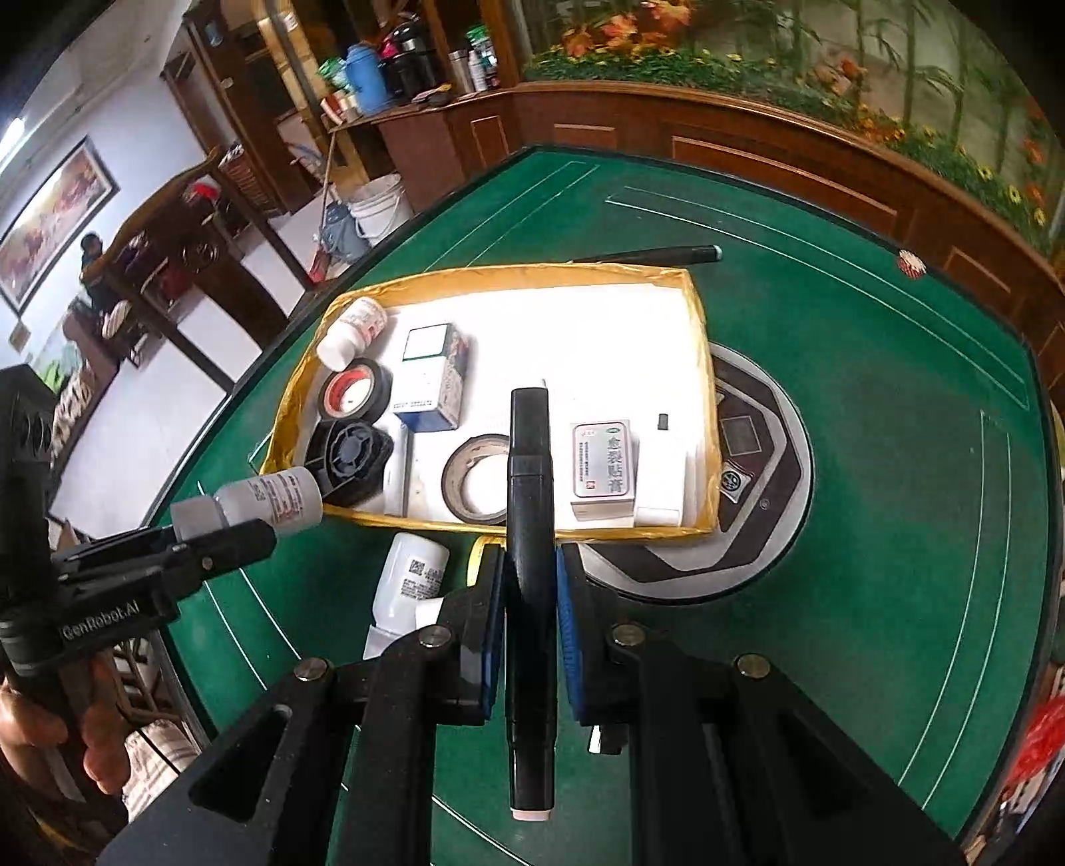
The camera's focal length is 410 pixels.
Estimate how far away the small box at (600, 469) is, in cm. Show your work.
Actual span: about 3.0 cm
Endpoints: (573, 471), (632, 468)
Apparent span = sqrt((632 - 573)^2 + (471 - 468)^2) = 59 px
Distance = focal length * actual span / apparent span = 410 * 3.0 / 59 = 20.8 cm
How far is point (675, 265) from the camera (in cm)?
33.1
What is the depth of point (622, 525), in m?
0.20
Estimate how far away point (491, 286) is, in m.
0.30
